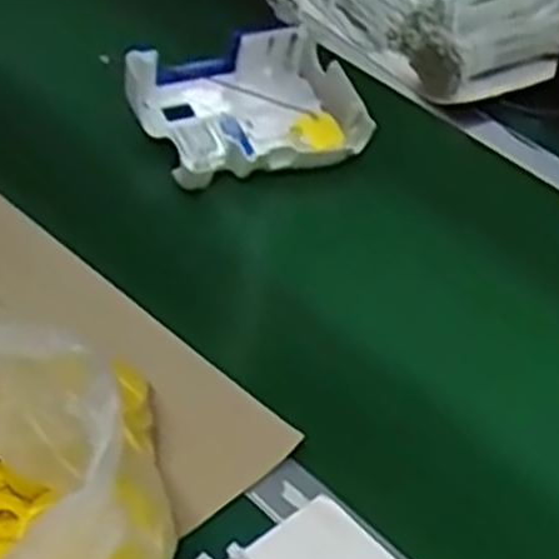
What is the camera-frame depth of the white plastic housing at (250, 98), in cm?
93.9
